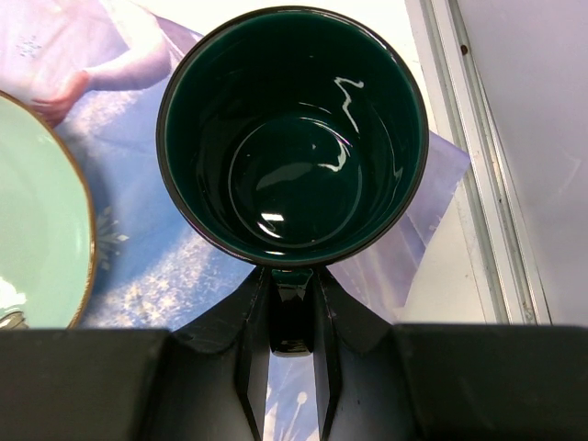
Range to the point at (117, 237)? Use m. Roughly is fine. Approximately 0.22 m.
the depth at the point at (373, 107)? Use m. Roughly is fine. Approximately 0.13 m.
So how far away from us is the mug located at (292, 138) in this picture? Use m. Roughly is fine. Approximately 0.15 m.
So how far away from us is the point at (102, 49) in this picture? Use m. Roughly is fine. Approximately 0.23 m.
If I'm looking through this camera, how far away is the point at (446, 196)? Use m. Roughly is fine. Approximately 0.23 m.
